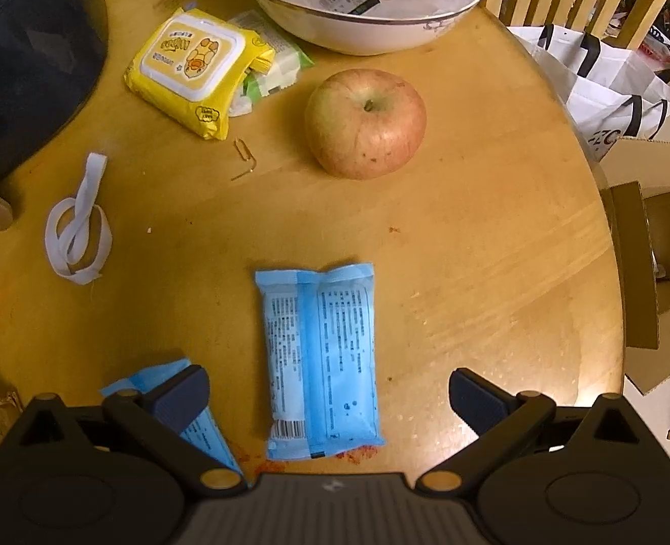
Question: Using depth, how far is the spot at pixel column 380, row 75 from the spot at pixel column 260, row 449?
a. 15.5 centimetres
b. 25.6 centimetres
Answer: b

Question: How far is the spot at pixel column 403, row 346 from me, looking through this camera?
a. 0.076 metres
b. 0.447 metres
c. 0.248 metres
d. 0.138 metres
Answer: c

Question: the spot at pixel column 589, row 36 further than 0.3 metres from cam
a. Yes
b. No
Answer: a

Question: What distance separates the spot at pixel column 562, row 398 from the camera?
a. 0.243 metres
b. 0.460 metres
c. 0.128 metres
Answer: a

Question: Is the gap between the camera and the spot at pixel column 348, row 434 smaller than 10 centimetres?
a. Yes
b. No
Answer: b

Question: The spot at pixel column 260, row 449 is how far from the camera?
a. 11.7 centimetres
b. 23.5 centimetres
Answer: b

